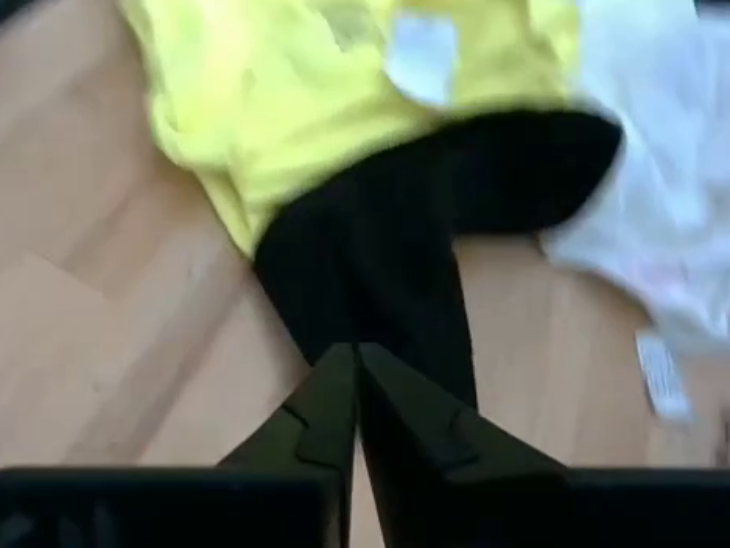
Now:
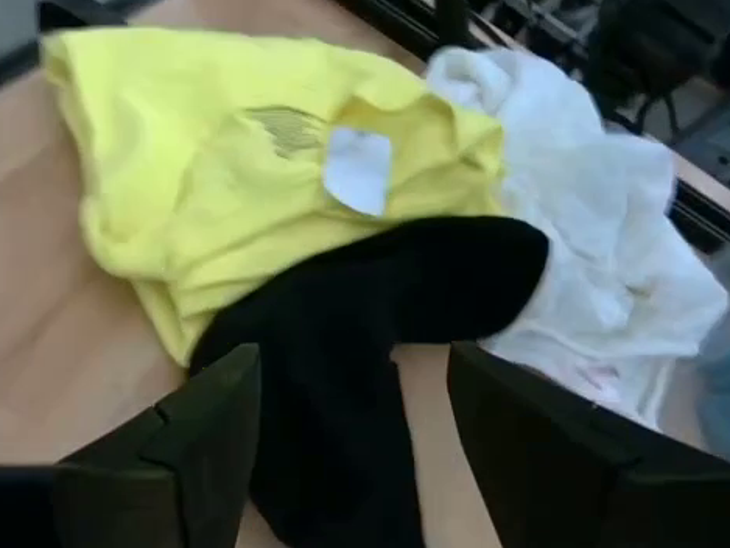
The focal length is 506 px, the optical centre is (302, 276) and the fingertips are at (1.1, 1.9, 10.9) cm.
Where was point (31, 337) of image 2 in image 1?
[109, 225]
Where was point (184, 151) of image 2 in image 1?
[244, 43]
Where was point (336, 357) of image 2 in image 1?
[399, 243]
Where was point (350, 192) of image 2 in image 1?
[414, 81]
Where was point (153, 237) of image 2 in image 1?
[217, 128]
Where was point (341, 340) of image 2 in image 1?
[405, 227]
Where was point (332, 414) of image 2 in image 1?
[393, 295]
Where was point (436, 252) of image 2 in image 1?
[503, 145]
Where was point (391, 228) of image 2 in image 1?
[456, 119]
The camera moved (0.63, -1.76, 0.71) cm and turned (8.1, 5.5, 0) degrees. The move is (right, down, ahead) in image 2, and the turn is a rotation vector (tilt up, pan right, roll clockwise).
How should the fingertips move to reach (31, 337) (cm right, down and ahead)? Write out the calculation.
In image 1: (109, 225)
Lens distortion: small
Corrected for the turn = (109, 225) rotated by (-8.1, -5.5, 0) degrees = (52, 296)
Parallax in y = 296 − 337 = -41 px
Pixels from centre = 296 − 276 = 20 px
Depth = (focal length × move down − pixels from centre × move ahead) / parallax = (506 × (-1.76) − 20 × 0.71) / (-41) = (-890.56 − 14.2) / (-41) = -904.76 / (-41) = 22.1 cm
Right of the camera = (x − centre x) × depth / focal length = (31 − 302) × 22.1 / 506 = -11.8 cm
Down from the camera = (y − centre y) × depth / focal length = (337 − 276) × 22.1 / 506 = 2.7 cm
From the fingertips = (right, down, depth) − fingertips = (-11.8, 2.7, 22.1) − (1.1, 1.9, 10.9) = (-12.9, 0.8, 11.2) cm
Between the fingers? no
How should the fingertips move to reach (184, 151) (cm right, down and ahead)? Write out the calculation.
In image 1: (244, 43)
Lens distortion: small
Corrected for the turn = (244, 43) rotated by (-8.1, -5.5, 0) degrees = (198, 122)
Parallax in y = 122 − 151 = -29 px
Pixels from centre = 122 − 276 = -154 px
Depth = (focal length × move down − pixels from centre × move ahead) / parallax = (506 × (-1.76) − (-154) × 0.71) / (-29) = (-890.56 − (-109.34)) / (-29) = -781.22 / (-29) = 26.9 cm
Right of the camera = (x − centre x) × depth / focal length = (184 − 302) × 26.9 / 506 = -6.3 cm
Down from the camera = (y − centre y) × depth / focal length = (151 − 276) × 26.9 / 506 = -6.6 cm
From the fingertips = (right, down, depth) − fingertips = (-6.3, -6.6, 26.9) − (1.1, 1.9, 10.9) = (-7.4, -8.5, 16.0) cm
Between the fingers? no
